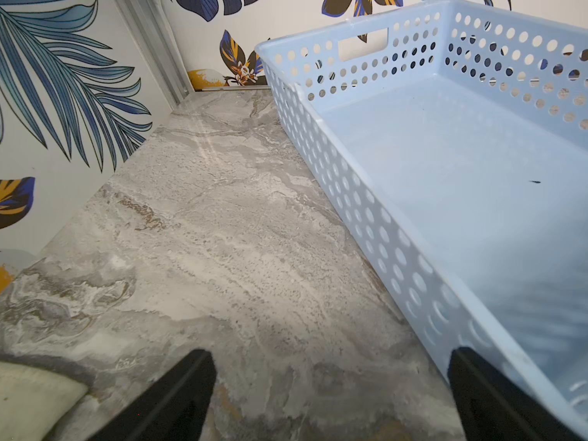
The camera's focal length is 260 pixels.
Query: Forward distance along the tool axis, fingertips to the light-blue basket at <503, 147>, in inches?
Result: ~8 inches
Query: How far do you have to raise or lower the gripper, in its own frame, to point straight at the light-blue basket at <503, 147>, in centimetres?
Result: up by 3 centimetres
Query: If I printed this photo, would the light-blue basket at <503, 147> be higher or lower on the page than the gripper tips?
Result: higher
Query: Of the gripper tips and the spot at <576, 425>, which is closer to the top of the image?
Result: the gripper tips
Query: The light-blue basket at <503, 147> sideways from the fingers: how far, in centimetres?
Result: right by 17 centimetres
